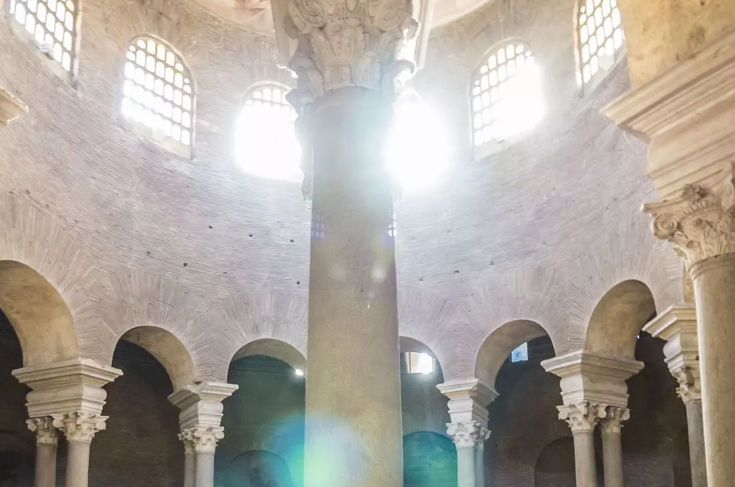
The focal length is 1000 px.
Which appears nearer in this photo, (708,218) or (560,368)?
(708,218)

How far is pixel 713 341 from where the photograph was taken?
7.52 m

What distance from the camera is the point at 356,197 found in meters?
5.49

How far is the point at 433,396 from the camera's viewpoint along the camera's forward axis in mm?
23524

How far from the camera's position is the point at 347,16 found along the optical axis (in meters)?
5.71

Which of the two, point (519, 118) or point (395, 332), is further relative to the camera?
point (519, 118)

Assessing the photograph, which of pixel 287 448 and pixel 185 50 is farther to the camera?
pixel 287 448

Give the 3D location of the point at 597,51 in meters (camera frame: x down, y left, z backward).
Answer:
(-3.34, -3.99, -17.47)

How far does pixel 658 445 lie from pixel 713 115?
45.3ft

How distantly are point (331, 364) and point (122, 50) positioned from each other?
1430cm

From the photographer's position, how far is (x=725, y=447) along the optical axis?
7.24m

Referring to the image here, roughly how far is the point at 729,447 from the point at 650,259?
8.03 m

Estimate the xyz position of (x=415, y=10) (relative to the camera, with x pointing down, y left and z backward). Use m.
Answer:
(-1.52, -0.31, -6.51)

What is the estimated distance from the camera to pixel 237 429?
23126 millimetres

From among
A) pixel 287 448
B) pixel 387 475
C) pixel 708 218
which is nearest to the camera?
pixel 387 475

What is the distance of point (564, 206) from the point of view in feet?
57.4

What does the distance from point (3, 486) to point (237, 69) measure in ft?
30.7

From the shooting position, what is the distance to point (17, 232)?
1463 cm

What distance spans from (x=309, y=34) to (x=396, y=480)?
8.25ft

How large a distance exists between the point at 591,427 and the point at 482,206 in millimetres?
4771

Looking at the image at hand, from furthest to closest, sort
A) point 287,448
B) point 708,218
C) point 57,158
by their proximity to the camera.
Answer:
1. point 287,448
2. point 57,158
3. point 708,218

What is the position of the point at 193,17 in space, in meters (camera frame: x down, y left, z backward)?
(-4.58, 3.52, -19.98)

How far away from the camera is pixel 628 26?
28.6 feet
